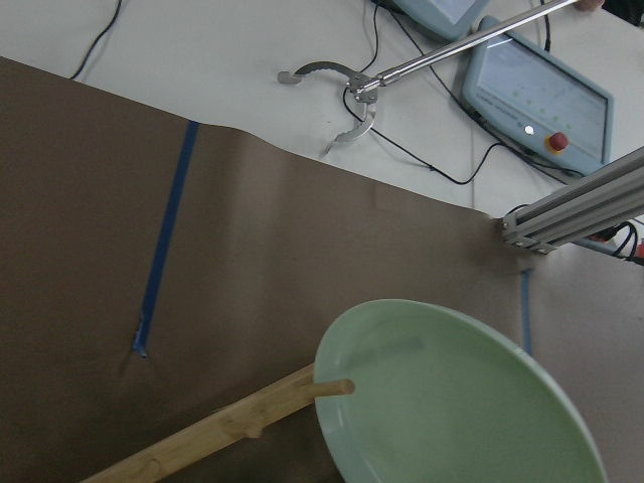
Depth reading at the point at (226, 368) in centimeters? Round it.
Relative to the camera, the point at (226, 368) sits at a depth of 40 centimetres.
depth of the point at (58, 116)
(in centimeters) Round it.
From the lens, the point at (58, 116) is about 42 centimetres away.
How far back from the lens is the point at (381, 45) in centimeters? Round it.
The point at (381, 45) has a depth from the camera of 75 centimetres.
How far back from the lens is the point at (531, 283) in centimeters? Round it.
The distance from the camera to the point at (531, 283) is 55 centimetres.
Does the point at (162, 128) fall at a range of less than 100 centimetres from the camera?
yes
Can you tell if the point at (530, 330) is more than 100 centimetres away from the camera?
no
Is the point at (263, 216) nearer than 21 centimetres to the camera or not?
no
